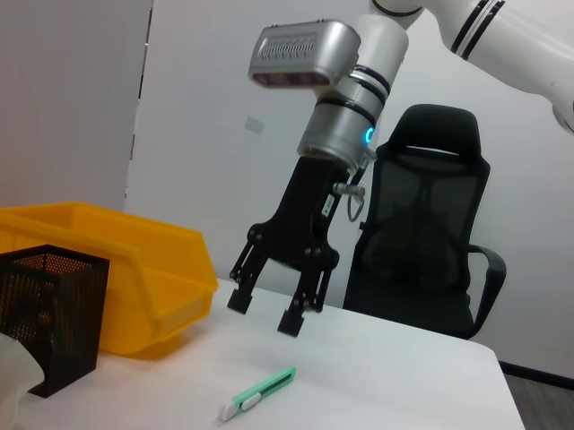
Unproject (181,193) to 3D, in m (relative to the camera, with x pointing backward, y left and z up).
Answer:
(-0.921, 0.168, 0.040)

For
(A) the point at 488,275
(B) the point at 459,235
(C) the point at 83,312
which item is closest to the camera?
(C) the point at 83,312

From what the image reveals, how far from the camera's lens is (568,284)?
2616 mm

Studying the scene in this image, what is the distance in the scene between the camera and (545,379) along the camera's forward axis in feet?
8.880

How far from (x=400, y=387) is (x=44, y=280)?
0.390 meters

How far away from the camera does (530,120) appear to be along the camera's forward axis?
2.510 meters

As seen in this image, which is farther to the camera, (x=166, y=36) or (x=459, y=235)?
(x=459, y=235)

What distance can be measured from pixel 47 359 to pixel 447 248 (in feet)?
6.664

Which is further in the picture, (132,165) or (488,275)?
(488,275)

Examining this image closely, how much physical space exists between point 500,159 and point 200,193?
6.611ft

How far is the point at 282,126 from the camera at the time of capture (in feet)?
2.899

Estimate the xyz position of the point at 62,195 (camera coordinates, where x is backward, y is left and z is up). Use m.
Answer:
(-0.772, 0.307, 0.031)

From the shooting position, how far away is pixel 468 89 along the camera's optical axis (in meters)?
2.518

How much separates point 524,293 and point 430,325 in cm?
97.8

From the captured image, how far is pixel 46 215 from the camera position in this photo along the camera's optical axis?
652 millimetres

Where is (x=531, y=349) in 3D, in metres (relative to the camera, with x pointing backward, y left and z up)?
(-2.699, -1.223, -0.649)

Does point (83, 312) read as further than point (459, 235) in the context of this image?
No

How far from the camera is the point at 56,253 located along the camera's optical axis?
20.85 inches

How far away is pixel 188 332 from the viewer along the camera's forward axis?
65.6 centimetres

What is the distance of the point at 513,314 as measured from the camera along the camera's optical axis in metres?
2.679

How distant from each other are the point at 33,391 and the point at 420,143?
81.23 inches

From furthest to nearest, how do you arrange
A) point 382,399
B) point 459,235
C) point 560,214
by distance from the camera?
point 560,214
point 459,235
point 382,399

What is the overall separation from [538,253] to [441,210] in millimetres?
662
